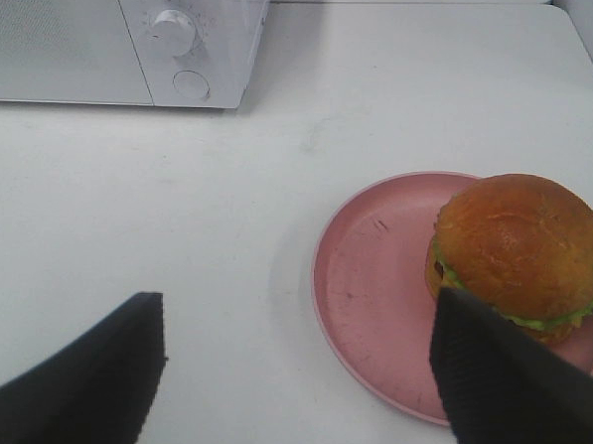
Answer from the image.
**farther from camera: the burger @ (521,251) or the point at (87,186)?**
the point at (87,186)

**Find which of the point at (248,199) and the point at (476,396) lies farther from the camera.**
the point at (248,199)

**How far off is the point at (87,186) from the burger @ (521,251)?**
387 mm

**Which one is deeper in the image, the point at (221,302) or the point at (165,138)?**
the point at (165,138)

**Estimate the real-world distance between the point at (476,396) and the point at (167,195).**
408 mm

**how far apart the point at (474,157) and the point at (221,302)**
279 mm

**What's the camera depth reading for the point at (474,157)?**
483 mm

